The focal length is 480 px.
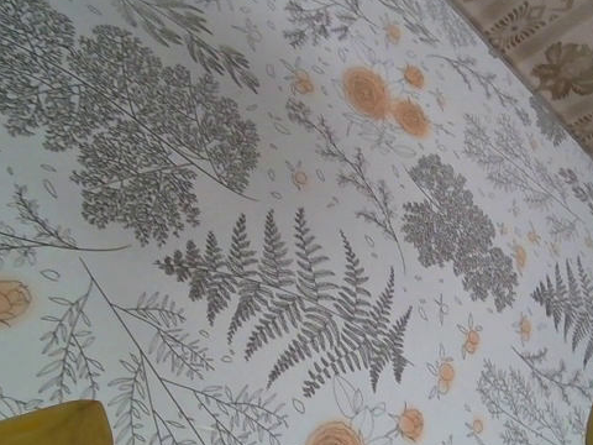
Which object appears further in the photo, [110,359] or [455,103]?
[455,103]

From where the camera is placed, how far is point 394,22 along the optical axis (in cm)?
37.8

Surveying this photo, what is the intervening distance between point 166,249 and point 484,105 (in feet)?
0.999

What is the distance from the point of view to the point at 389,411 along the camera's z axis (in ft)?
0.899

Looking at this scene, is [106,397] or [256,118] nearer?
[106,397]

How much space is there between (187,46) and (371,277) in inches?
6.77

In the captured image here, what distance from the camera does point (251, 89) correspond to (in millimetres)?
293

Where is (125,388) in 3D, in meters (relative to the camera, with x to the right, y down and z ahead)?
(-0.074, 0.073, 0.214)

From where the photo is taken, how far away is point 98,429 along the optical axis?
0.093 metres

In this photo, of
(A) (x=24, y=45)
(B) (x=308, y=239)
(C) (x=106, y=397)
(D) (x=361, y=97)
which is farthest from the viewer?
(D) (x=361, y=97)

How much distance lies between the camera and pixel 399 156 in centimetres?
33.9

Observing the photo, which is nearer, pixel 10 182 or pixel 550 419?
pixel 10 182

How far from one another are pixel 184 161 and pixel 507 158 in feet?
0.919

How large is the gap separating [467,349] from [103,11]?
0.298 m

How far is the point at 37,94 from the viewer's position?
0.767ft

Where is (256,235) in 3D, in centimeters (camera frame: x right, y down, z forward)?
(-2.1, 0.7, 26.6)

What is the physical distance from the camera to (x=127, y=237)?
0.766 feet

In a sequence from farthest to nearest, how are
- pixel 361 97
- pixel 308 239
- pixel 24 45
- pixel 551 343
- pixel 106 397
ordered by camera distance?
pixel 551 343, pixel 361 97, pixel 308 239, pixel 24 45, pixel 106 397

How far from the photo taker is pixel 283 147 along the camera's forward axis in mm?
292

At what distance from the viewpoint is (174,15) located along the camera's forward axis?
283 millimetres

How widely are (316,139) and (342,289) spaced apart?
9.6 cm

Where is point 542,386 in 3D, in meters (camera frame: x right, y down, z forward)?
(0.187, 0.125, 0.345)

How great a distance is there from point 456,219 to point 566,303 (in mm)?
137
